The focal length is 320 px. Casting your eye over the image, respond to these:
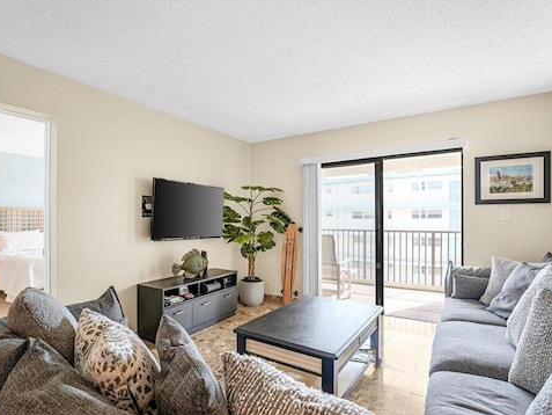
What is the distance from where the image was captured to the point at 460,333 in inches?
82.8

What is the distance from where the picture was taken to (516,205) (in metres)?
3.44

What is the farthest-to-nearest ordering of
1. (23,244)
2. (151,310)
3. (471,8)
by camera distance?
(23,244), (151,310), (471,8)

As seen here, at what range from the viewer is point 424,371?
2628 mm

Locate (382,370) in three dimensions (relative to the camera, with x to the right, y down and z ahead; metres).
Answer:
(0.85, 1.33, 2.64)

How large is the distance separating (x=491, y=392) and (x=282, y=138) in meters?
3.91

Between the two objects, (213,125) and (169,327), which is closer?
(169,327)

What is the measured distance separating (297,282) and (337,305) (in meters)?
1.95

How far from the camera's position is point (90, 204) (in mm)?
2806

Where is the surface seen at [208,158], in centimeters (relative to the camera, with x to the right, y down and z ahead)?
(-92, -65, 426)

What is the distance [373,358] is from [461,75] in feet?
8.04

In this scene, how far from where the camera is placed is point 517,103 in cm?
346

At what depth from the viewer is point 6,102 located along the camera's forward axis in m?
2.27

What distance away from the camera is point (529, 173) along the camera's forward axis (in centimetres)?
339

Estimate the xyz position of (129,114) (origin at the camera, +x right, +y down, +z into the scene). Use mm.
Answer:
(-1518, -952, 3199)

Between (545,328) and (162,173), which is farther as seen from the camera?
(162,173)

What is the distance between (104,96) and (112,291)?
2.21m

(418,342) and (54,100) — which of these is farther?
(418,342)

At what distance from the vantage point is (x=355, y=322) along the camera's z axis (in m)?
2.27

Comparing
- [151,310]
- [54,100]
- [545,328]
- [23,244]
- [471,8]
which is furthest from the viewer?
[23,244]

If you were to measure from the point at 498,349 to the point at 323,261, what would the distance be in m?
2.76

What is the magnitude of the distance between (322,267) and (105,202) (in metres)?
2.92

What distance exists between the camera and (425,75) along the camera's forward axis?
285 centimetres
